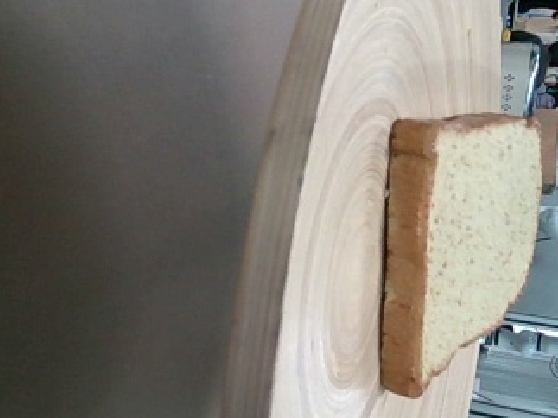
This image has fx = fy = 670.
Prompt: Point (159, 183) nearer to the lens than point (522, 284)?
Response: no

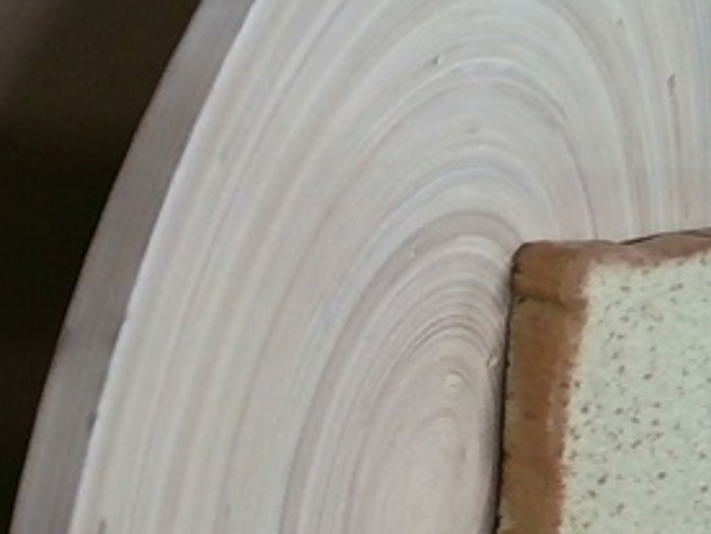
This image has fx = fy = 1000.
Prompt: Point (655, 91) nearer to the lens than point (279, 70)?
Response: no

